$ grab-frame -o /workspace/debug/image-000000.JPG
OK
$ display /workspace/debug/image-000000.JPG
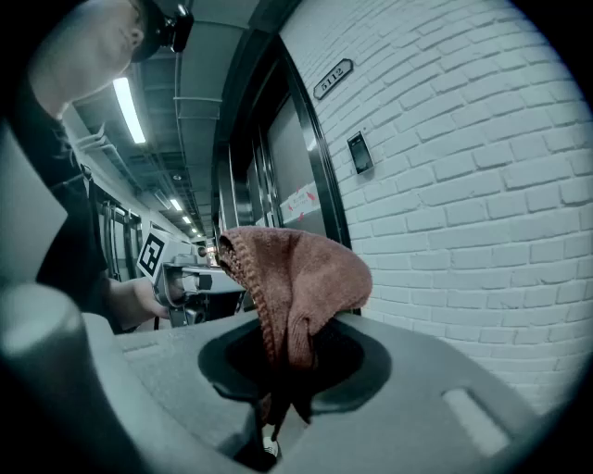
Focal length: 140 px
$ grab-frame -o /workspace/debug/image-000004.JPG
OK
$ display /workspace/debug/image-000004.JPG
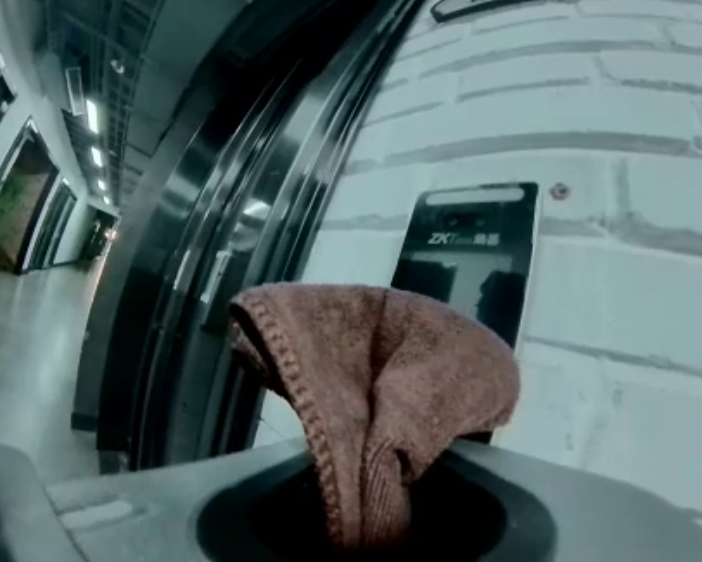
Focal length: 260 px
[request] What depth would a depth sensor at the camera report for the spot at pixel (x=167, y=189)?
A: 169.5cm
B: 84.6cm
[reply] A
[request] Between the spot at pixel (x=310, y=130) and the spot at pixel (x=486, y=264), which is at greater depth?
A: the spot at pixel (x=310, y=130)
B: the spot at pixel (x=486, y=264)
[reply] A
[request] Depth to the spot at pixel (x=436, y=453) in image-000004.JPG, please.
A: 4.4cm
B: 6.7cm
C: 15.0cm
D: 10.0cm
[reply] B
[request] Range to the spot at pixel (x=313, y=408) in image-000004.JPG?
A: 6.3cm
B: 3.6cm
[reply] A
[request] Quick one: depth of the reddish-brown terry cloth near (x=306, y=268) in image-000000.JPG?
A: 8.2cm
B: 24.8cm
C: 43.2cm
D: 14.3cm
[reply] A
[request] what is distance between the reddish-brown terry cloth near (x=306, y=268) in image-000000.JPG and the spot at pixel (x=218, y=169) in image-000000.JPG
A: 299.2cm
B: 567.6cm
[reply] A
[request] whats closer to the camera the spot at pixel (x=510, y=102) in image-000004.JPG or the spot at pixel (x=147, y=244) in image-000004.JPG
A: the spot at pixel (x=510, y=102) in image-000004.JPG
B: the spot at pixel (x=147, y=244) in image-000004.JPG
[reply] A
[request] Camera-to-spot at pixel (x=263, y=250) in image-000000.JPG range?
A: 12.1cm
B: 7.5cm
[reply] B
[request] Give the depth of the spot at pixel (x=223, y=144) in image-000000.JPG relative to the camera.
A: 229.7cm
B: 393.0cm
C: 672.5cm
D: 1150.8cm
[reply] A
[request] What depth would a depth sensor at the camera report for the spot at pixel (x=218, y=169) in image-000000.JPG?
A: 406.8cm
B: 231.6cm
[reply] B
